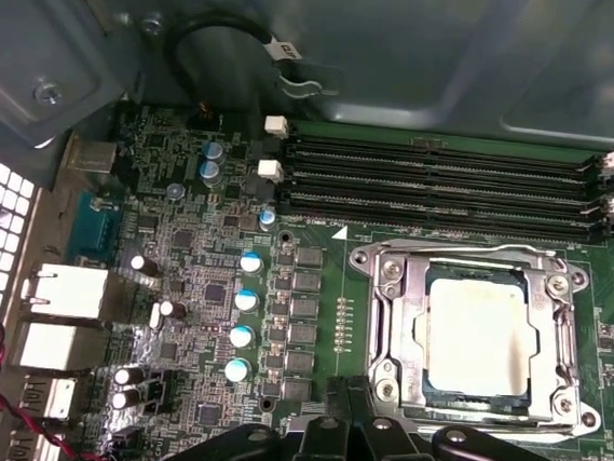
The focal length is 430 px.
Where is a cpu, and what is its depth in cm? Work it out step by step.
Location: (482, 336)
Edges: (471, 394), (479, 280)
Size in pixels = √((479 - 471)² + (394 - 280)²) = 114 px
True size ≈ 4.4 cm
Depth = focal length × true size / size in pixels = 430 × 4.4 / 114 = 16.6 cm
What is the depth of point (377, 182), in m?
0.19
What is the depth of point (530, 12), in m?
0.13
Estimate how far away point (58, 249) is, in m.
0.16
